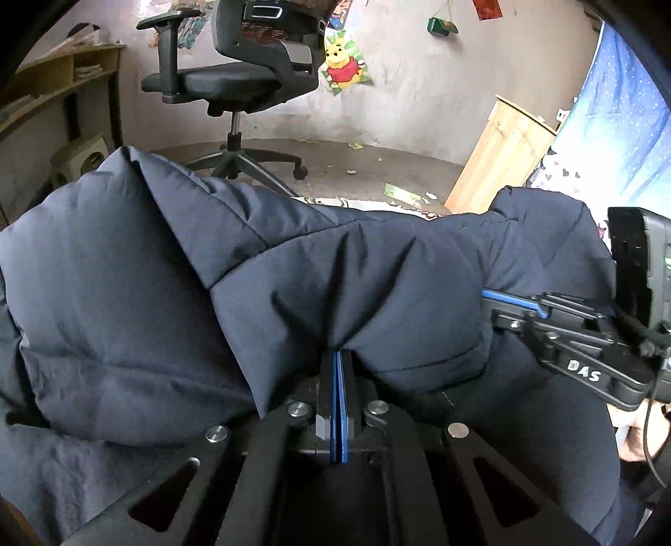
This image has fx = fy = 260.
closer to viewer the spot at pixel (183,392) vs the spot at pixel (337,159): The spot at pixel (183,392)
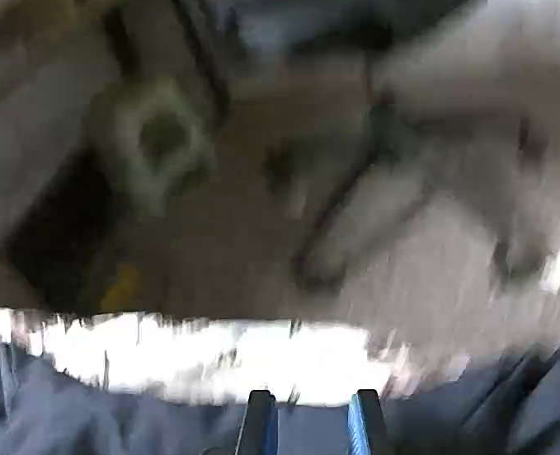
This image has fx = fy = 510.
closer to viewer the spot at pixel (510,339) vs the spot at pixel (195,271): The spot at pixel (510,339)
